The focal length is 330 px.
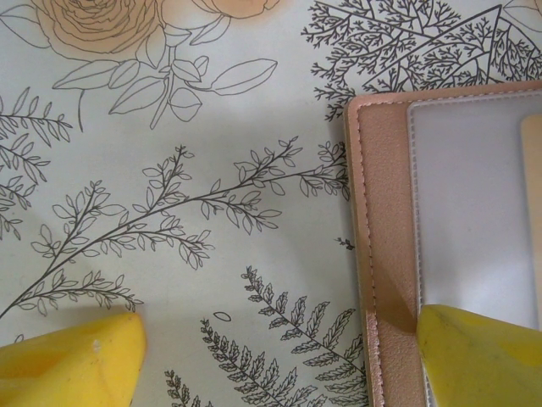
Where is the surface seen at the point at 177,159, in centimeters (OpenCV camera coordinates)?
(-2.8, -1.3, 9.6)

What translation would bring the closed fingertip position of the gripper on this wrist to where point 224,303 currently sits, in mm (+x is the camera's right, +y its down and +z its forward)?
(-16, -5, 3)

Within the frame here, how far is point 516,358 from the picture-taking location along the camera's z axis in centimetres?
6.9

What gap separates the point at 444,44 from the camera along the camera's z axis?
0.10 m

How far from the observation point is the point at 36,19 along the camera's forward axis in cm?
9.4

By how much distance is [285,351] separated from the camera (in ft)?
0.32

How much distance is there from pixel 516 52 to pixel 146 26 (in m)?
0.11

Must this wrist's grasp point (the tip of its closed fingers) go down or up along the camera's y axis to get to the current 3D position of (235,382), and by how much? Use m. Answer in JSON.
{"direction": "down", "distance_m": 0.018}

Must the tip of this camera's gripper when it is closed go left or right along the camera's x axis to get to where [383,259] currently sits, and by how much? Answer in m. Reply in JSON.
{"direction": "right", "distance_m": 0.030}

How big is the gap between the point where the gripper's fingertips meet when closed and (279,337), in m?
0.006

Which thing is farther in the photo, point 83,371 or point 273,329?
point 273,329

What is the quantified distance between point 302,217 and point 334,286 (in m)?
0.02

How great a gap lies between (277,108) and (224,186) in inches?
1.08

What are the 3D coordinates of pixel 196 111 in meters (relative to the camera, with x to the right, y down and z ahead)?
(-0.022, -0.027, 0.096)

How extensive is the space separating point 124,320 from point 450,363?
0.266ft

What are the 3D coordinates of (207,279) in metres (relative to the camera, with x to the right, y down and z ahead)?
(-0.019, 0.022, 0.096)

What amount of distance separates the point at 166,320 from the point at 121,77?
7.2 cm

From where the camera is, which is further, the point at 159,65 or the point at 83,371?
the point at 159,65

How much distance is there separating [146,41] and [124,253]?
0.204ft

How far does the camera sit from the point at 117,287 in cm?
9.5

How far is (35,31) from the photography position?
0.09 m

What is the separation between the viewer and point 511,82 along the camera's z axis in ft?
0.33

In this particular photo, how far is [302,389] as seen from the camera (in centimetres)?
9.8

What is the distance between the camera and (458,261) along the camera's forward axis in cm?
9.8
